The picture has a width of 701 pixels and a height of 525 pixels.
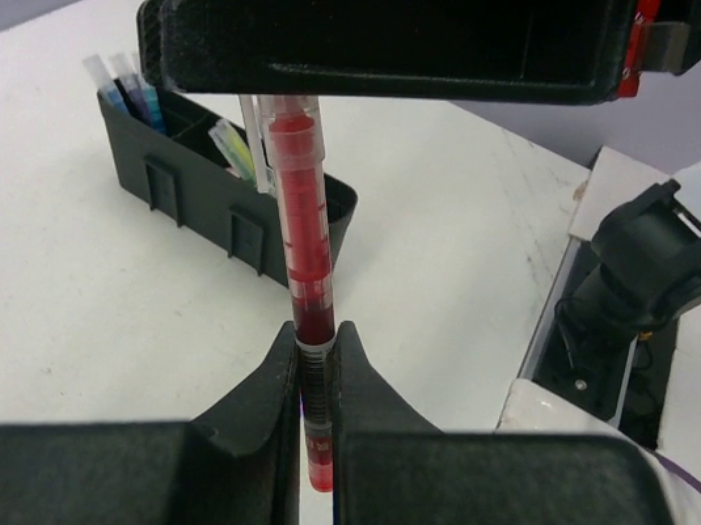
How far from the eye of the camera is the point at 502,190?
0.59 m

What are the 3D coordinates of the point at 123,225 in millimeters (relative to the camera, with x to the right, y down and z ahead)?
(-208, -33, 466)

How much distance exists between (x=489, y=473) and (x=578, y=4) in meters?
0.09

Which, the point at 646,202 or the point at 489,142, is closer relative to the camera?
the point at 646,202

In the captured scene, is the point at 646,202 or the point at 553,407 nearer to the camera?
the point at 646,202

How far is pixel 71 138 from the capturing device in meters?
0.52

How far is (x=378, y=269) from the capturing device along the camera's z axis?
19.19 inches

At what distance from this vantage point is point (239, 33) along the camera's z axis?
75 mm

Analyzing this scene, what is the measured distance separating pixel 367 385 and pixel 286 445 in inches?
1.27

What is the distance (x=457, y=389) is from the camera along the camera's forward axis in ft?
1.38

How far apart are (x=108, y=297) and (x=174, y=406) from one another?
0.374ft

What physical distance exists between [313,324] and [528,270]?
445mm

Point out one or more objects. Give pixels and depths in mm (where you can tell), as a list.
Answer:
- red pen (303, 235): 106 mm
- yellow-green pen (240, 149)
- organiser tray (184, 183): 430 mm
- tabletop (53, 295): 408 mm

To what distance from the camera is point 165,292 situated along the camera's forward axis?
0.43 m

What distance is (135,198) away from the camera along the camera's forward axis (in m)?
0.49

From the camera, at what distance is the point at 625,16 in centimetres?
9.3

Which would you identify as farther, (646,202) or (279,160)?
(646,202)

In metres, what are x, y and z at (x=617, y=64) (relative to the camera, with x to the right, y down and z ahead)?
(0.050, -0.037, 0.095)
